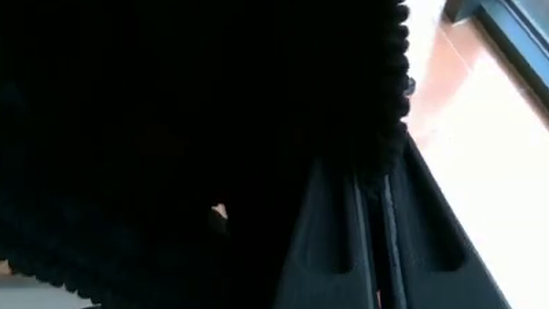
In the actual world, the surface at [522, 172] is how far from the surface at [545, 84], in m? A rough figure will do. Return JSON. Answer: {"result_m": 0.26}
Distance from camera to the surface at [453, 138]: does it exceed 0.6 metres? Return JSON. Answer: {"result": true}
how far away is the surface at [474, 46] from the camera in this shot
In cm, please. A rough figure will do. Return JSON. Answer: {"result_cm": 129}
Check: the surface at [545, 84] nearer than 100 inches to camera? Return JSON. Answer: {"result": true}
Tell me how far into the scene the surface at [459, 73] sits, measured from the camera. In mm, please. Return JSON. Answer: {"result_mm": 1260}
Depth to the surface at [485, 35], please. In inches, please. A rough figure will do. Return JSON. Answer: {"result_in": 51}
